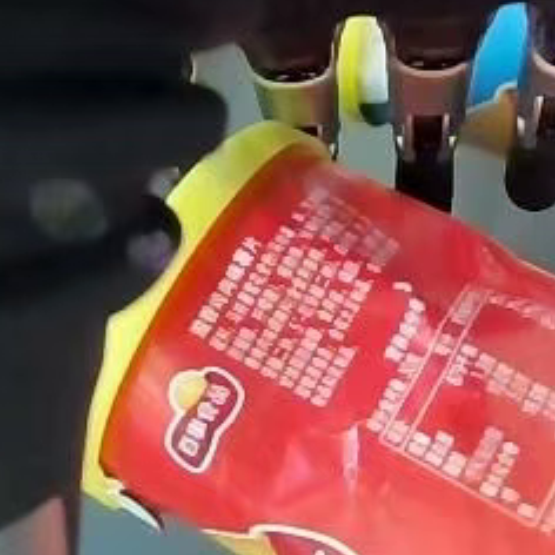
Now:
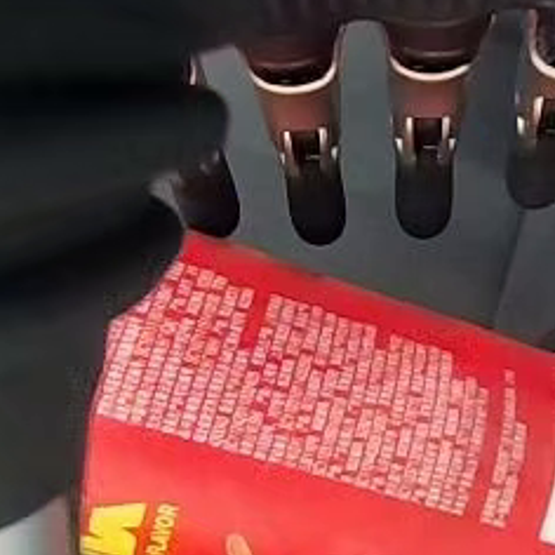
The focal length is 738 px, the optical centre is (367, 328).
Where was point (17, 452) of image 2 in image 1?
on the gripper
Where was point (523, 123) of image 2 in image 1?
on the gripper
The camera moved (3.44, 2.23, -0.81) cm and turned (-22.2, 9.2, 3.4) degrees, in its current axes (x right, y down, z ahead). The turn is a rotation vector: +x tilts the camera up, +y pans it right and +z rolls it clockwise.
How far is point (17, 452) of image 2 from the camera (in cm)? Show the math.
Match in image 1: it moves with the camera, so can't triangulate
Depth by eye ≈ 5.8 cm
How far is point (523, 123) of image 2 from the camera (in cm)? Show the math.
Match in image 1: it moves with the camera, so can't triangulate
Depth by eye ≈ 14.5 cm
